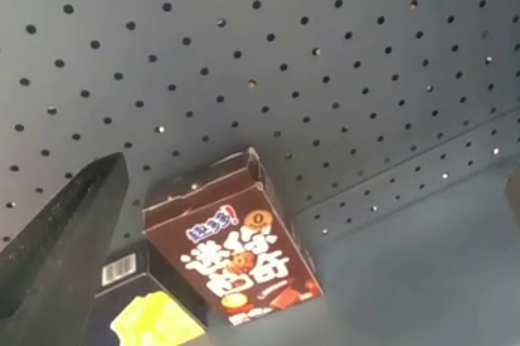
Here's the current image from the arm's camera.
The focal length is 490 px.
Depth estimate for the brown biscuit box at (215, 227), please. A rough figure will do. Say it as you would aloud.
=> three hundred fifty-nine millimetres
need width of the brown biscuit box at (215, 227)
A rough figure will do. Say it as you would aloud.
=> ninety-four millimetres
